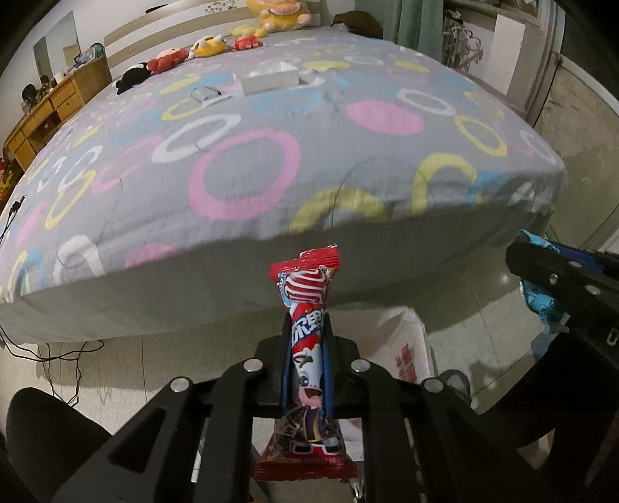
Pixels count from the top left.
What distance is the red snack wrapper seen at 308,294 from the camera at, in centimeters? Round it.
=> 11
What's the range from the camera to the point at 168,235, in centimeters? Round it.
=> 17
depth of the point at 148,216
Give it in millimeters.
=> 172
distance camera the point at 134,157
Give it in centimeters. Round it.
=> 22
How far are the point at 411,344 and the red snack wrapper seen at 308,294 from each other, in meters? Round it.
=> 0.33
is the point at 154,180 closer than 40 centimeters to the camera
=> yes
